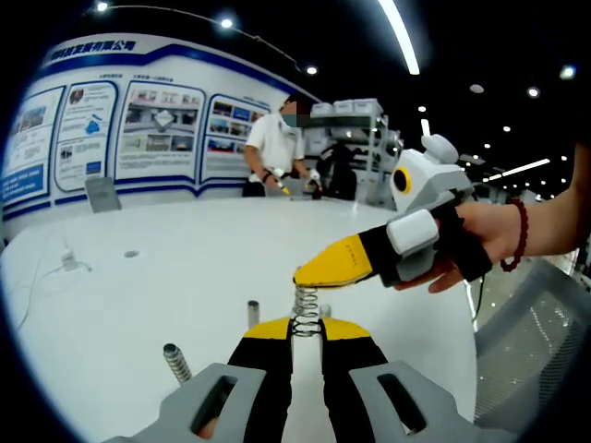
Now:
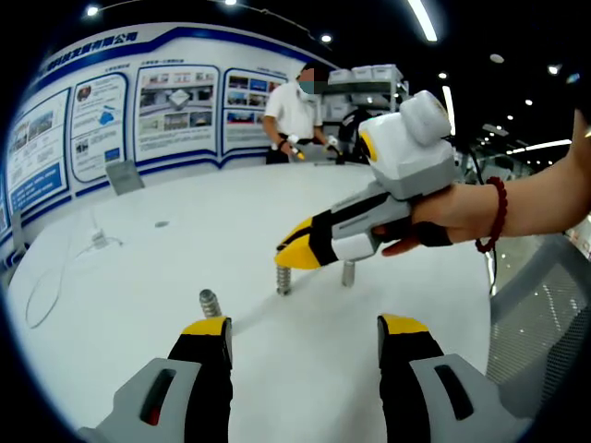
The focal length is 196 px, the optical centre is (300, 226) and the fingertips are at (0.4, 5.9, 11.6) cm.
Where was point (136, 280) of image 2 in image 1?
[103, 313]
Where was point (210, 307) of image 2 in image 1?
[175, 362]
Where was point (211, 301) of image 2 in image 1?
[175, 356]
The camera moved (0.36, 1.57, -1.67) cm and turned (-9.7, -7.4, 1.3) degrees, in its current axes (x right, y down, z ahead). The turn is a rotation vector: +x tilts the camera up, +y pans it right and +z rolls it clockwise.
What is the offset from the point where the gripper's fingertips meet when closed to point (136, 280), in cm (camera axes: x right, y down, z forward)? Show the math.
Same point in image 1: (103, 313)
Lens distortion: too large to triangulate
Depth by eye ≈ 20.7 cm
Right of the camera ≈ -24.6 cm
Down from the camera ≈ 8.0 cm
Offset = (right, down, depth) − fingertips = (-24.6, 8.0, 20.7) − (0.4, 5.9, 11.6) = (-25.0, 2.1, 9.1) cm
Between the fingers? no
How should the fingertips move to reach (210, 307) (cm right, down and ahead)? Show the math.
Same point in image 1: (175, 362)
Lens distortion: too large to triangulate
Depth by eye ≈ 13.9 cm
Right of the camera ≈ -7.5 cm
Down from the camera ≈ 6.7 cm
Offset = (right, down, depth) − fingertips = (-7.5, 6.7, 13.9) − (0.4, 5.9, 11.6) = (-7.9, 0.8, 2.3) cm
Between the fingers? no
